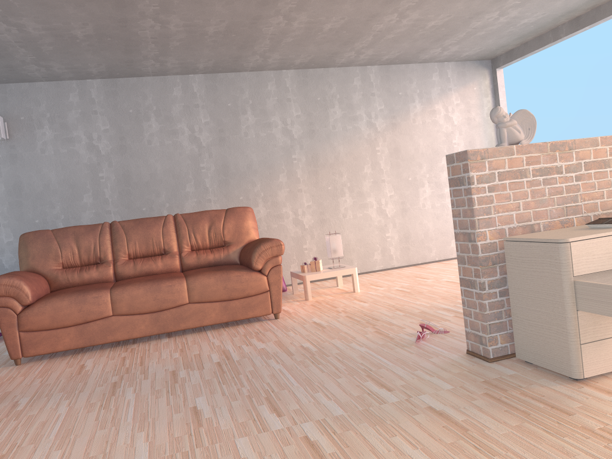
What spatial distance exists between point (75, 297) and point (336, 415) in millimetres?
2492

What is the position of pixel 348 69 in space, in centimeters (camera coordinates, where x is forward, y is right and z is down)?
(629, 51, -191)

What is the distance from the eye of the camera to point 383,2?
4.37 meters

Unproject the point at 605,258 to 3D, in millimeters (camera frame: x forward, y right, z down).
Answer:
(2252, 1273, 123)

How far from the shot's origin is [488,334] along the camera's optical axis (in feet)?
8.61

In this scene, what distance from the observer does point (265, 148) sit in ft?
19.8

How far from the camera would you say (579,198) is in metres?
2.77

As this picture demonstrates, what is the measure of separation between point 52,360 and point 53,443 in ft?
5.62

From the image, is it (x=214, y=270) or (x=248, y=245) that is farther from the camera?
(x=248, y=245)

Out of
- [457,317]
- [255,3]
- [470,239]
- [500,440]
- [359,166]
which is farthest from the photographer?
[359,166]

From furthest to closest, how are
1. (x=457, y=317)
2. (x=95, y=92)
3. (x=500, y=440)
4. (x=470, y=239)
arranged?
(x=95, y=92)
(x=457, y=317)
(x=470, y=239)
(x=500, y=440)

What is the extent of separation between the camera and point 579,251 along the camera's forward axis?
7.27 ft

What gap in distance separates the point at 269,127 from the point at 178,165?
1113 millimetres

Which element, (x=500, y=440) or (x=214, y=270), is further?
(x=214, y=270)

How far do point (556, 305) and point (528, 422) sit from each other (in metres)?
0.59

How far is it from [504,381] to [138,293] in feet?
8.86

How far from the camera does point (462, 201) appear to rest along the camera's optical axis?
2.68m

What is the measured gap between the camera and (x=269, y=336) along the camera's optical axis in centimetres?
376

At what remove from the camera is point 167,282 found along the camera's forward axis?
407 centimetres

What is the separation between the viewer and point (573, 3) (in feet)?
16.4

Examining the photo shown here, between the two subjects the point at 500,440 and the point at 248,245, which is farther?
the point at 248,245

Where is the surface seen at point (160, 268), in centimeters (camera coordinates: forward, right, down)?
(459, -126, 34)

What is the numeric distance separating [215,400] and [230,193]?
3595 millimetres
